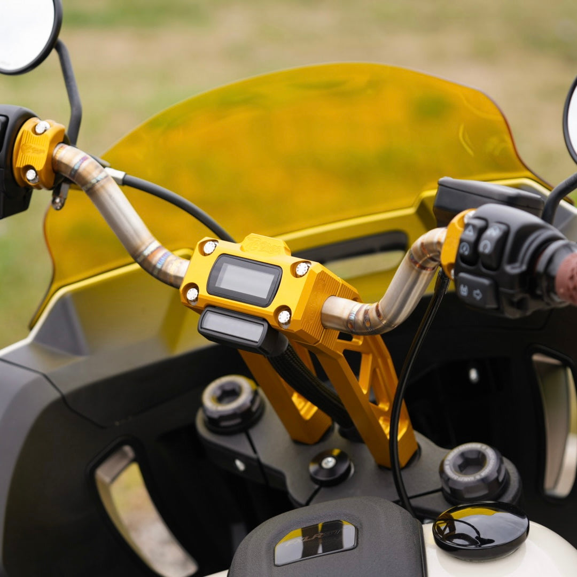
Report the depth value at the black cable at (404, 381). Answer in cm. 117.1
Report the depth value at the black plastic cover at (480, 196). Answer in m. 1.045
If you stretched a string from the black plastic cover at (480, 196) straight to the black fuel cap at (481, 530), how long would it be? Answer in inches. 10.9
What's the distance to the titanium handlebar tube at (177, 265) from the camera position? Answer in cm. 114.0
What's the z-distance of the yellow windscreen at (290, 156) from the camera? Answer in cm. 137.6
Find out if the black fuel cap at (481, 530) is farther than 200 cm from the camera No.
